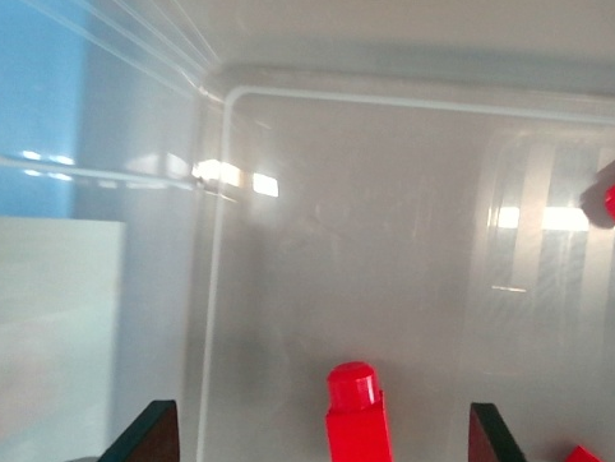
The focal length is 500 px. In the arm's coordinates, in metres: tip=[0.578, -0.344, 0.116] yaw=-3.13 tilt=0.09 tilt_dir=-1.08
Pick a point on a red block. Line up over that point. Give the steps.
Red block: at (359, 425)
Spot straight below the gripper: (346, 352)
Gap right in the picture ≈ 0.008 m
Gap up in the picture ≈ -0.030 m
Picture right, in the arm's axes = (cos(yaw), sin(yaw)) = (cos(-3.13), sin(-3.13)) = (-1.000, -0.012)
Picture up, in the arm's axes = (-sin(yaw), cos(yaw)) = (0.012, -1.000)
Move = gap right · picture right + gap up · picture up = 0.008 · (-1.000, -0.012) + (-0.030) · (0.012, -1.000) = (-0.008, 0.030) m
Target = tip + move = (0.578, -0.344) + (-0.008, 0.030) = (0.570, -0.314) m
Distance to move = √((-0.008)² + 0.030²) = 0.031 m
Lined up to begin with (within 0.02 m)? 0.031 ≥ 0.02, so no
